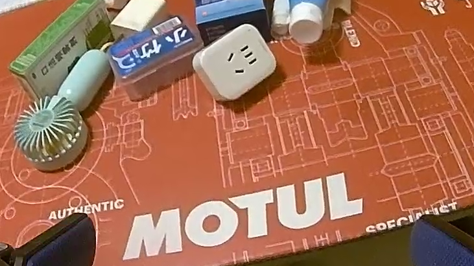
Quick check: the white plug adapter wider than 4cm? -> Yep
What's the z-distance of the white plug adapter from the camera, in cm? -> Estimated at 40cm.
